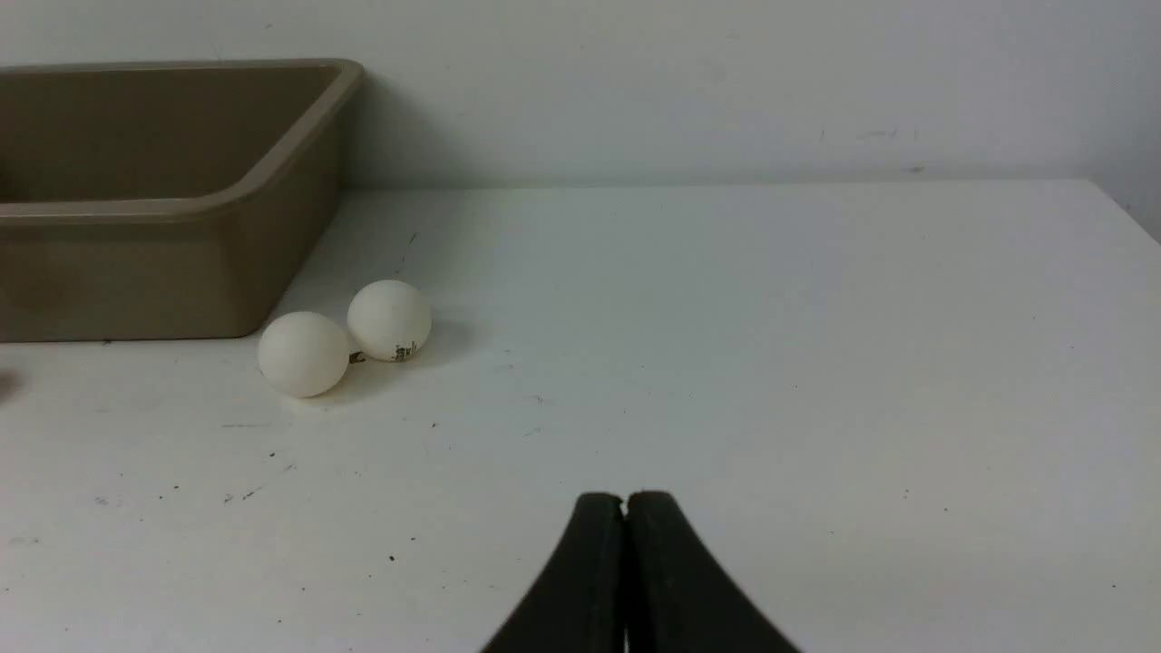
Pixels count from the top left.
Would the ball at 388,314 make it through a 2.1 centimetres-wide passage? no
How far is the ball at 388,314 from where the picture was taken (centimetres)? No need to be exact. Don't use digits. forty centimetres
